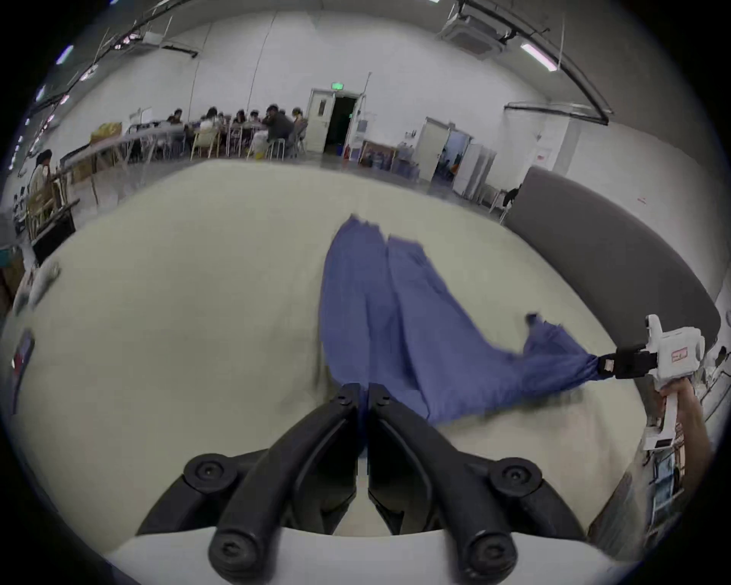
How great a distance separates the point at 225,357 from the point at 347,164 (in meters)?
6.10

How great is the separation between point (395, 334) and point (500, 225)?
4.596 ft

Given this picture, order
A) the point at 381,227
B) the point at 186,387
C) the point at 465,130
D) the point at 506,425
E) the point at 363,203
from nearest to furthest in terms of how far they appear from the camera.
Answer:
the point at 186,387 → the point at 506,425 → the point at 381,227 → the point at 363,203 → the point at 465,130

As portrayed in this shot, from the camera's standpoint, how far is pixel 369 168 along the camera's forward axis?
5375 mm

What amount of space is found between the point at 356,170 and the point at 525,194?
4.40 metres

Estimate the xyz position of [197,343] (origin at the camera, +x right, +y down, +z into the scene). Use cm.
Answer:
(-18.7, 5.5, 18.9)

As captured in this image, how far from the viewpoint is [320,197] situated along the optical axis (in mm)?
637

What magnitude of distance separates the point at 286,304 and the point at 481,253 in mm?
604

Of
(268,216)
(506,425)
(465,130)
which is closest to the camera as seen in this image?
(506,425)

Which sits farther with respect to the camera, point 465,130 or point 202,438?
point 465,130

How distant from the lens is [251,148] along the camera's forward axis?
132.44 inches

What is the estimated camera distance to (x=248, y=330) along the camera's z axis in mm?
223

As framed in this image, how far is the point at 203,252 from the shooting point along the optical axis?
304mm

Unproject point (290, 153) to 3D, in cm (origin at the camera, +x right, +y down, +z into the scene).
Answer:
(-180.3, -334.1, 427.6)

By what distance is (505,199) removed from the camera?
4057mm

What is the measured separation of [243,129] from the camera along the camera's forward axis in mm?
3372

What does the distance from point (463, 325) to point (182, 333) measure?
1.251 ft

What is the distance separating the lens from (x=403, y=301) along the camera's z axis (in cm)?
30.3

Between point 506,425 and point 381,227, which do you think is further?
point 381,227

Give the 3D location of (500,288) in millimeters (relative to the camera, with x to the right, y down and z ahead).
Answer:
(336, -12, 473)

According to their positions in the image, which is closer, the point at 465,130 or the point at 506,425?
the point at 506,425

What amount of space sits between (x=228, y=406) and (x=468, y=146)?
797.2 centimetres

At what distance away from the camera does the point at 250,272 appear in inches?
11.70
